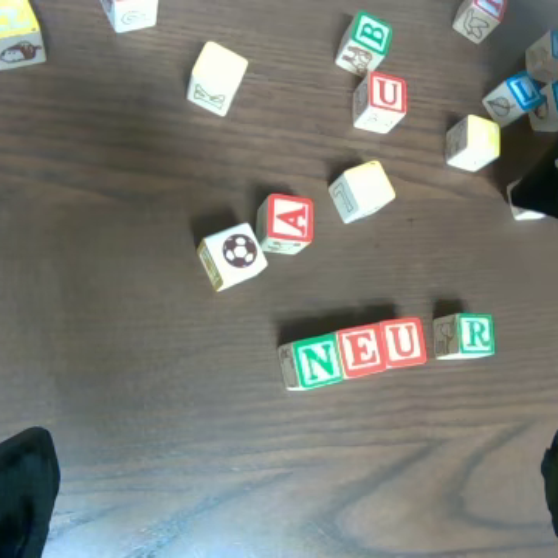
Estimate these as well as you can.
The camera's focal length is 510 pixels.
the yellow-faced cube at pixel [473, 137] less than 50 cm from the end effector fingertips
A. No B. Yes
B. Yes
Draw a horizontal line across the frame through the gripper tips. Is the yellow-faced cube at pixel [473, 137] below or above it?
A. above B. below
A. above
